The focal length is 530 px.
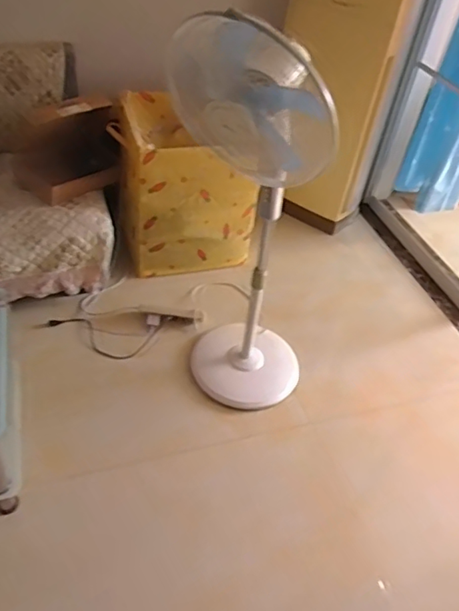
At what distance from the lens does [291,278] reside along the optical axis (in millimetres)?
2302

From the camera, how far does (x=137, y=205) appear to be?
1.970 m

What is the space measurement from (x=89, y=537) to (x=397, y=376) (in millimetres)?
1244

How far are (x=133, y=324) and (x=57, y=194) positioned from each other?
545 millimetres

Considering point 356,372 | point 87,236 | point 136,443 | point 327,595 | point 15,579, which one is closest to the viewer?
point 15,579

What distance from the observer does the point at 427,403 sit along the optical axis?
6.517 feet

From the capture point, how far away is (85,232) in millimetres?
1853

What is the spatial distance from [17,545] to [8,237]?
37.35 inches

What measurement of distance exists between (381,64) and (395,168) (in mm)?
715

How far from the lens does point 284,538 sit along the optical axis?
1524 mm

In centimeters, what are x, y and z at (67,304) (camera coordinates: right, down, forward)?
(-61.6, -0.4, 200.2)

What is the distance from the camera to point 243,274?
228.9 centimetres

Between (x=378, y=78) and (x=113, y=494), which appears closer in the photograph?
(x=113, y=494)

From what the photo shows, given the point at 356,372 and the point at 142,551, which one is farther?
the point at 356,372

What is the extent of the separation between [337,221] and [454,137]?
58.9cm

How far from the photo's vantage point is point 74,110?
1888 mm

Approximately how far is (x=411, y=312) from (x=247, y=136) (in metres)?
1.352

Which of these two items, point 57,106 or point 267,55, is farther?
point 57,106

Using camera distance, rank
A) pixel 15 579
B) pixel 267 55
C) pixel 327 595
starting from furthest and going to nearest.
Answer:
pixel 327 595
pixel 15 579
pixel 267 55

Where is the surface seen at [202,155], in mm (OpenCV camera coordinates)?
(-96, -533, 1857)

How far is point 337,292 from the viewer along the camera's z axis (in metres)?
2.303

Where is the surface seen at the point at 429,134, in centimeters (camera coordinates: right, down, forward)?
(84.1, -72.2, 224.8)

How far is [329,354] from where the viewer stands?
2.140 metres
